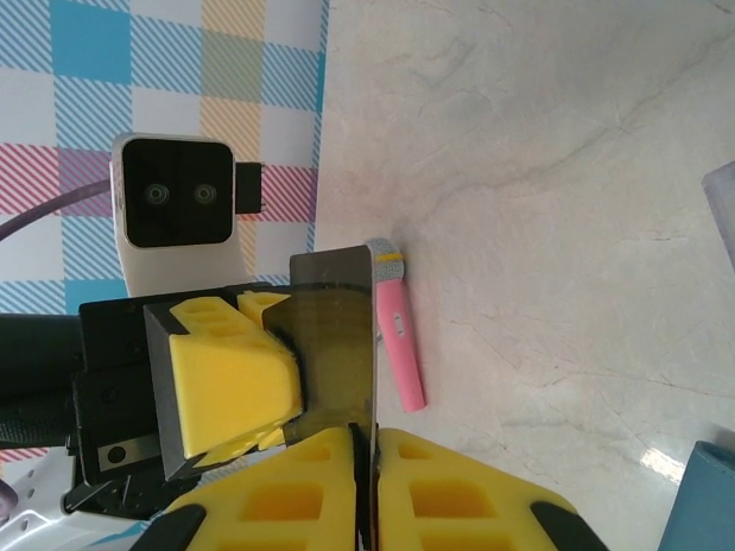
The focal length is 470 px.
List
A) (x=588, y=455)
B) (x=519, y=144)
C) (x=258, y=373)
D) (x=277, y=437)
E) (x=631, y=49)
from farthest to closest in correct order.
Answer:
(x=519, y=144)
(x=588, y=455)
(x=631, y=49)
(x=277, y=437)
(x=258, y=373)

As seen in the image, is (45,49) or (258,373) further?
(45,49)

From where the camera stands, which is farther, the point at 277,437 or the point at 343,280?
the point at 277,437

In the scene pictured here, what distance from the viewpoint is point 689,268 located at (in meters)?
0.248

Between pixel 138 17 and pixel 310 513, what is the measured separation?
27.98 inches

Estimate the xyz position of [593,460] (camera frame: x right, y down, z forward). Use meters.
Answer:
(0.146, 0.120, 0.302)

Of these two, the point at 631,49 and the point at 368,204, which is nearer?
the point at 631,49

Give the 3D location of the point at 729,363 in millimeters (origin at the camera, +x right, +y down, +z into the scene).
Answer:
(180, 44, 233)

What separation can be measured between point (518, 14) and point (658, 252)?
0.206 meters

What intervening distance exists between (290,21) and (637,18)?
548mm

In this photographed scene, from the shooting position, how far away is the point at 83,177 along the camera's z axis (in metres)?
0.610

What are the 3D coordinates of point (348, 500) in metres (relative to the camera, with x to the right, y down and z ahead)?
(-0.003, 0.031, 0.063)

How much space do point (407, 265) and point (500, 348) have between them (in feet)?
0.486

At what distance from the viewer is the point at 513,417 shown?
0.363 meters

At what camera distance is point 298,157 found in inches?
29.12

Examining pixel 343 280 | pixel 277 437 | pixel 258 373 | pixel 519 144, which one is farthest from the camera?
pixel 519 144

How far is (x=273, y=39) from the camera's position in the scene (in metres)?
0.683

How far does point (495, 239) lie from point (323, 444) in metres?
0.319

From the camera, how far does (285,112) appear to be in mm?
715

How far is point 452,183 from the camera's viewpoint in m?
0.420

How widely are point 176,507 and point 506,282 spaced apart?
333mm

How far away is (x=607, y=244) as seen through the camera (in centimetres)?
29.0

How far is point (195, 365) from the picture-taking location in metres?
0.125
